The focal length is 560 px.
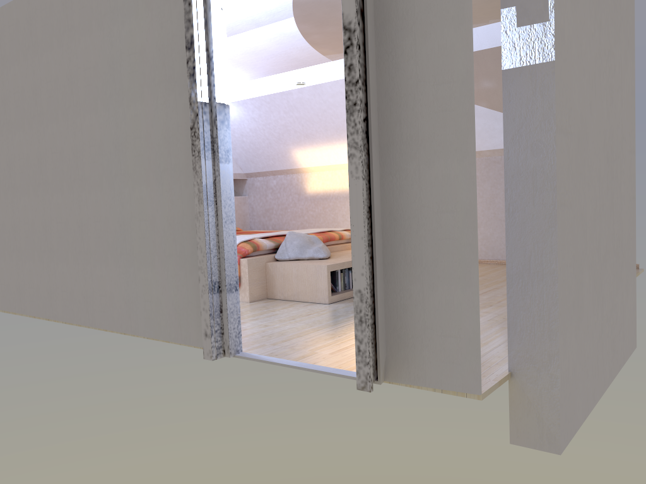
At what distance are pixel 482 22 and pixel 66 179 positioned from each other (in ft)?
12.5

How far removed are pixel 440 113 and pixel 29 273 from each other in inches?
141

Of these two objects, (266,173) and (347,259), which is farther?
(266,173)

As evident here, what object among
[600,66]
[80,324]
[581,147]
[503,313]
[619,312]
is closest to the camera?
[581,147]

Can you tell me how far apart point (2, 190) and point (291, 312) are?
258cm

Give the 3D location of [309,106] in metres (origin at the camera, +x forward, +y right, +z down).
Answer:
(7.00, -0.17, -1.70)

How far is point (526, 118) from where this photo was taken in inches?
92.1

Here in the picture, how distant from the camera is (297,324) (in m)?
3.65

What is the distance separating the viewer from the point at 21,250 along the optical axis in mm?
4420

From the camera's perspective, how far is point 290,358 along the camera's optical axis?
282cm

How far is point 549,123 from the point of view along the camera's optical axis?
7.50ft

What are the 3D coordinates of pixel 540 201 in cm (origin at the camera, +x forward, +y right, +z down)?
(233, 91, -17)

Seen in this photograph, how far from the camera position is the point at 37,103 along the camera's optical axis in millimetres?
4084

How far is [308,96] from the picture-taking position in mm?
6878

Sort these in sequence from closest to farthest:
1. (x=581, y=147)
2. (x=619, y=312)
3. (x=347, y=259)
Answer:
(x=581, y=147) < (x=619, y=312) < (x=347, y=259)

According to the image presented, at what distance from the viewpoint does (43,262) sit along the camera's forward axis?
13.8 feet

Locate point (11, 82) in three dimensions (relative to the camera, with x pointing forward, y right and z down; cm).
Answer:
(430, -239, -122)

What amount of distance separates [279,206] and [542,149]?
20.6 ft

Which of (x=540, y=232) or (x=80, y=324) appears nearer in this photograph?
(x=540, y=232)

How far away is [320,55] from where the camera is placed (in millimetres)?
6056

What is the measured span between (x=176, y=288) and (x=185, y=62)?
1.28 metres

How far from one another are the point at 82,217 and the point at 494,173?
14.6 ft
